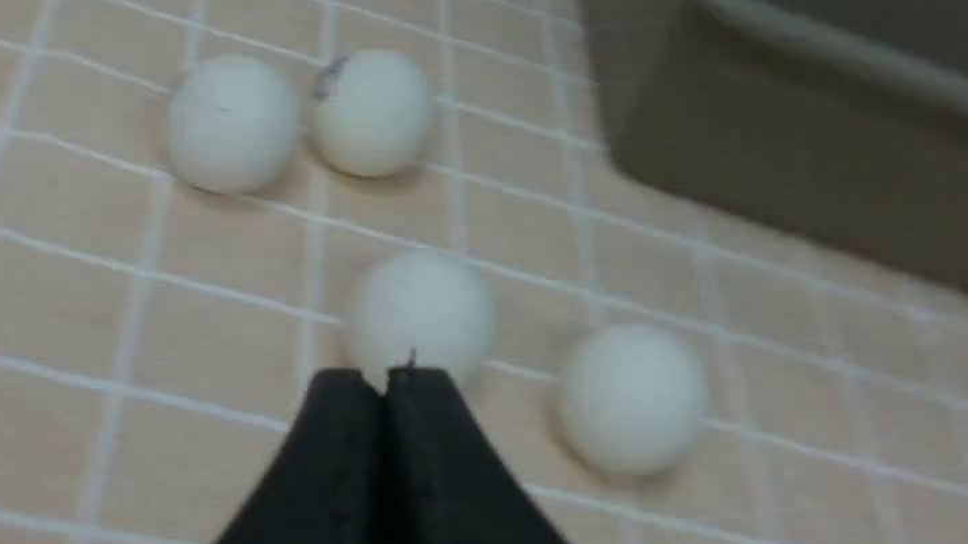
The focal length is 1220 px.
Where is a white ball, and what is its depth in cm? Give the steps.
Position in the image: (233, 123)
Edge pixels: (233, 56), (233, 192)
Apparent size = 192 − 56 = 136 px
Actual size ≈ 3.8 cm
Depth = focal length × actual size / apparent size = 1220 × 3.8 / 136 = 34.1 cm
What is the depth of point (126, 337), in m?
0.304
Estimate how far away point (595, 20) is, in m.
0.494
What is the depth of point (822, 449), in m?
0.378
